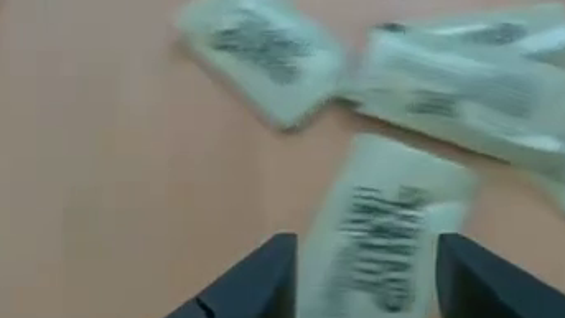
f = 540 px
The vector from the surface at [239, 81] to the surface at [132, 109] has a length of 34 millimeters.
The surface at [140, 86] has a depth from the camera of 172 millimeters.
The surface at [351, 200] and the surface at [132, 109] differ in depth, and the closer of them is the surface at [351, 200].
The vector from the surface at [490, 89] to the surface at [541, 285] has a length of 90 millimeters.
